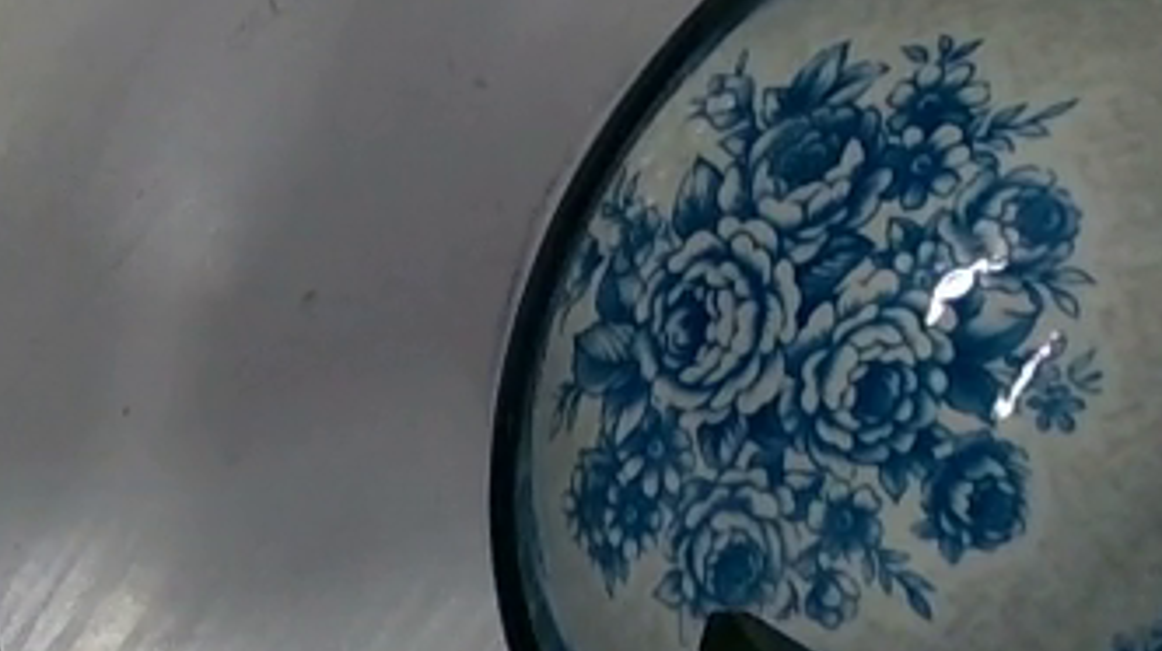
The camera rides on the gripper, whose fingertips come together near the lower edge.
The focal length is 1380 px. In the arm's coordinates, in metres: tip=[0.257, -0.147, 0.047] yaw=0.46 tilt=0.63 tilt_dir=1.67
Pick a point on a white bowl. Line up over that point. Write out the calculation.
White bowl: at (999, 327)
Where the gripper would land: (284, 521)
Gap right in the image ≈ 0.097 m
Gap up in the image ≈ 0.026 m
Image right, in the arm's axes = (cos(yaw), sin(yaw)) = (cos(0.46), sin(0.46)) = (0.896, 0.444)
Image up, in the arm's axes = (-sin(yaw), cos(yaw)) = (-0.444, 0.896)
Move = gap right * image right + gap up * image up = 0.097 * (0.896, 0.444) + 0.026 * (-0.444, 0.896) = (0.075, 0.066) m
Target = tip + move = (0.257, -0.147) + (0.075, 0.066) = (0.332, -0.081) m
Length of the move = sqrt(0.075^2 + 0.066^2) = 0.100 m
Lined up before the move (within 0.02 m)? 0.100 >= 0.02, so no
